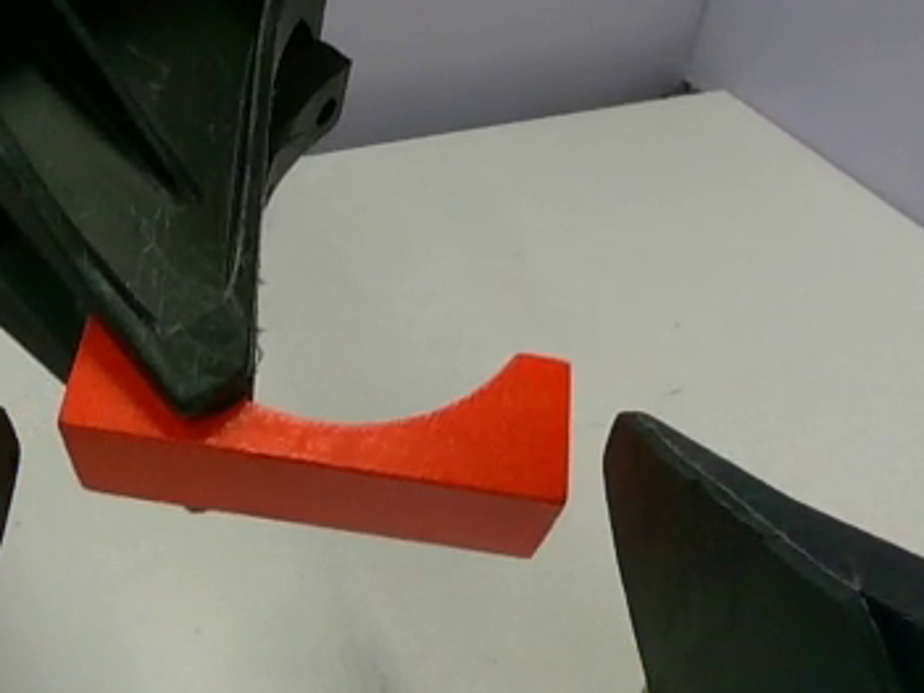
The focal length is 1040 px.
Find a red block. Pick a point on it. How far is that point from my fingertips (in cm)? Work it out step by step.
Where the fingertips would meet: pixel (303, 436), depth ≈ 14.9 cm
Red block: pixel (348, 457), depth ≈ 15.2 cm
Ahead = object depth - fingertip depth = 15.2 - 14.9 = 0.3 cm
Right of the fingertips ≈ 0.6 cm
Down from the fingertips ≈ 0.4 cm
Distance = √(ahead² + right² + down²) = √(0.3² + 0.6² + 0.4²) = 0.8 cm
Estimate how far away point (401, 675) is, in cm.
41.9
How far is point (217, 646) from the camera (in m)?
0.426
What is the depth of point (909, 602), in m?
0.080
